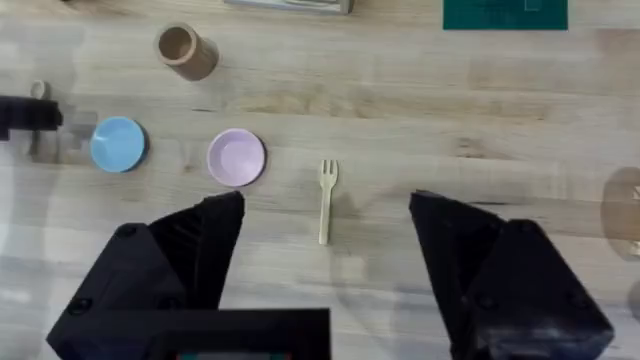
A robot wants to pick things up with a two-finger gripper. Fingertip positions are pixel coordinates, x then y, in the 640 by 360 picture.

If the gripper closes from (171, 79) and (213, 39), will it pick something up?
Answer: Yes

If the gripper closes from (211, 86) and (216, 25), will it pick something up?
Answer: No

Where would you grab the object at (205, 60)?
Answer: [[166, 74], [206, 32]]

